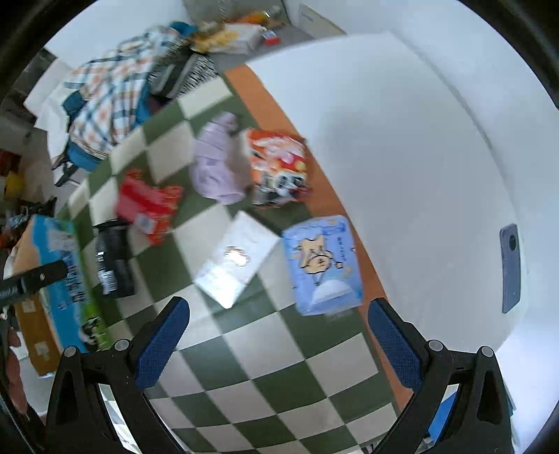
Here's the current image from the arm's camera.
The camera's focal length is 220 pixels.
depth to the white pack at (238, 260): 0.230 m
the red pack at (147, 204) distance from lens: 0.223 m
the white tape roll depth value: no white tape roll in view
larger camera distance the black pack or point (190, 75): point (190, 75)
